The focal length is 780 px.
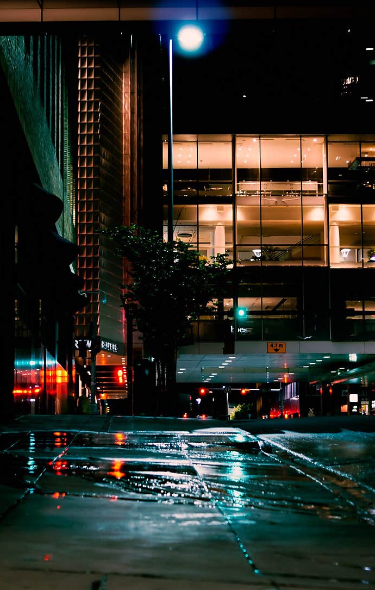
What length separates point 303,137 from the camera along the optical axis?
56.5 metres

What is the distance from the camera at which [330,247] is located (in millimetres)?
55492

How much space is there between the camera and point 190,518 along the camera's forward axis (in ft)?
19.9

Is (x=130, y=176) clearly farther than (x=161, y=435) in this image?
Yes

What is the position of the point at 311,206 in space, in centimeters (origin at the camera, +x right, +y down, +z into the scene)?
(888, -630, 5585)

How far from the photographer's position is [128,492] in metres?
7.25

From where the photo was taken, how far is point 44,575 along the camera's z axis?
427cm

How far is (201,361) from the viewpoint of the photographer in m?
56.0

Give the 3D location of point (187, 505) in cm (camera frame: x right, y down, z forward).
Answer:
(0, 177, 663)

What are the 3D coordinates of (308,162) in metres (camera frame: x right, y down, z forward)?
(8.74, -9.59, 56.41)

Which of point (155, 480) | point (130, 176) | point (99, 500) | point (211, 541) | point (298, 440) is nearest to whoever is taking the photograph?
point (211, 541)

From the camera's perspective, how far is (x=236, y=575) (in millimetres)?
4369

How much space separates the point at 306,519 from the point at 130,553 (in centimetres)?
190

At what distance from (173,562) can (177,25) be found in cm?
859

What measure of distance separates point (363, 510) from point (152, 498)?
1.82 m

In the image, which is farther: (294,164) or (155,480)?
(294,164)

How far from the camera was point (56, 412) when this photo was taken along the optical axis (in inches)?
1371

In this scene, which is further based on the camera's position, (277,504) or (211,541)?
(277,504)

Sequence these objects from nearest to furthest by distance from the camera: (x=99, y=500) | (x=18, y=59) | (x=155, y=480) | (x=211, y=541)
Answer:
(x=211, y=541)
(x=99, y=500)
(x=155, y=480)
(x=18, y=59)

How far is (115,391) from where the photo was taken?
62.4 m

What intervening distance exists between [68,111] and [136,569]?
50.9m

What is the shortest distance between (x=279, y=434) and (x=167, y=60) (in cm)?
2414

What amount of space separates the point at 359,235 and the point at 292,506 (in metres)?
50.9
